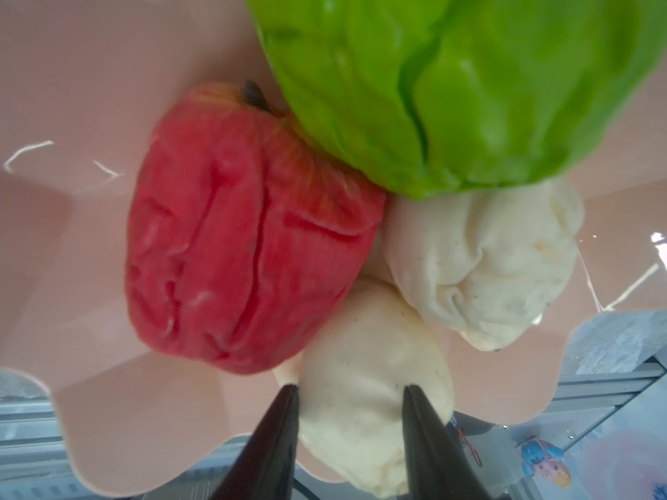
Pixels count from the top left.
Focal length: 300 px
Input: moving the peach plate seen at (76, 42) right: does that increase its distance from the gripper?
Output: Nope
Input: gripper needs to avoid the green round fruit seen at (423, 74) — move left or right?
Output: Left
